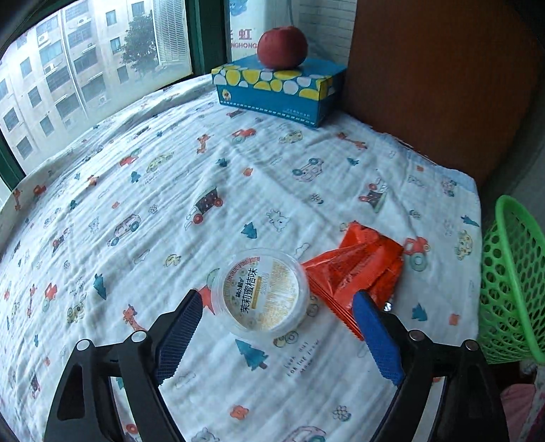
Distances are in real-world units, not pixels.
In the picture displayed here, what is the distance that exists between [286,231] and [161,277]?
0.130 m

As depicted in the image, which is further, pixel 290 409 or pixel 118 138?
pixel 118 138

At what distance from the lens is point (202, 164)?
10.99 inches

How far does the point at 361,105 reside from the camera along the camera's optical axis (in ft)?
1.033

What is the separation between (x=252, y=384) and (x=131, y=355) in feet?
0.374

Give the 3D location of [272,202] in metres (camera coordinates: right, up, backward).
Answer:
(0.000, 0.020, -0.235)

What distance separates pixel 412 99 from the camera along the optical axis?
0.816 feet

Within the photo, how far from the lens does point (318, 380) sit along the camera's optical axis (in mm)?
131

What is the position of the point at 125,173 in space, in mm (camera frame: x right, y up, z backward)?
(-230, 78, -279)

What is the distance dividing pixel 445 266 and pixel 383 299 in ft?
0.356

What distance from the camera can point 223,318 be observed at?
141mm

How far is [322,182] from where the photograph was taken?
9.95 inches

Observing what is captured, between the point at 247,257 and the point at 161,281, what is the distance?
93 millimetres

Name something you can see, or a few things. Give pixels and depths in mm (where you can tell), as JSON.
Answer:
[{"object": "brown wooden panel", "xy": [436, 82]}, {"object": "crumpled red wrapper", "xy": [354, 273], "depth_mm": 159}, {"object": "red apple", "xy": [282, 47], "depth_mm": 258}, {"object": "patterned cloth", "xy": [153, 178], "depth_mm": 267}, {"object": "clear round plastic cup", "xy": [260, 293]}, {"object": "blue tissue box", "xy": [276, 89], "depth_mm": 301}]

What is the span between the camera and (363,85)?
287mm

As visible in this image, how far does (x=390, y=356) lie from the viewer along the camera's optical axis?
61 millimetres

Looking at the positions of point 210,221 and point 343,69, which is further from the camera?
point 343,69

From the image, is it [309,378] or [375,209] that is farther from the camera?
[375,209]
